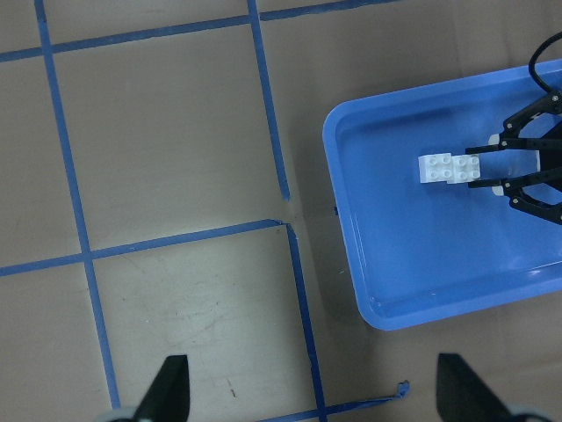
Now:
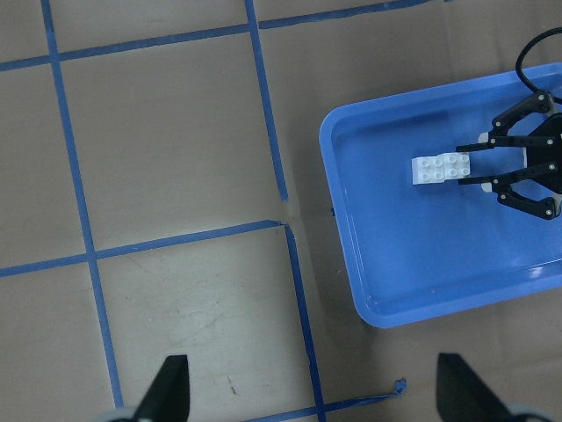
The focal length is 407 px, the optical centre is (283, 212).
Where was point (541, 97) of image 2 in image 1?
[555, 97]
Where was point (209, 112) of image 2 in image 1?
[208, 108]
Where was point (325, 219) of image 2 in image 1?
[328, 218]
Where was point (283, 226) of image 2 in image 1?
[284, 225]
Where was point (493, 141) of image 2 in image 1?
[504, 143]
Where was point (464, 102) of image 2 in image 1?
[472, 98]
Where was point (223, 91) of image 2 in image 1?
[223, 86]
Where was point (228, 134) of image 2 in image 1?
[228, 131]
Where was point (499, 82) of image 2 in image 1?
[507, 77]
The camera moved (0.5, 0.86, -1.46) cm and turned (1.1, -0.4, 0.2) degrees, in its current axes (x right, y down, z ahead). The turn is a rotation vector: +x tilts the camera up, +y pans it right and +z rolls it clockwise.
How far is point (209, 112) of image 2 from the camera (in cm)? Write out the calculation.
Match in image 1: (208, 108)
Lens distortion: small
Corrected for the turn = (208, 108) rotated by (-1.1, 0.4, -0.2) degrees = (211, 117)
Parallax in y = 117 - 112 = 5 px, too small to triangulate
Depth: about 49.6 cm
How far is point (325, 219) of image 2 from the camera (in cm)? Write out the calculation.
Match in image 1: (328, 218)
Lens distortion: small
Corrected for the turn = (328, 218) rotated by (-1.1, 0.4, -0.2) degrees = (331, 226)
Parallax in y = 226 - 219 = 7 px, too small to triangulate
Depth: about 50.5 cm
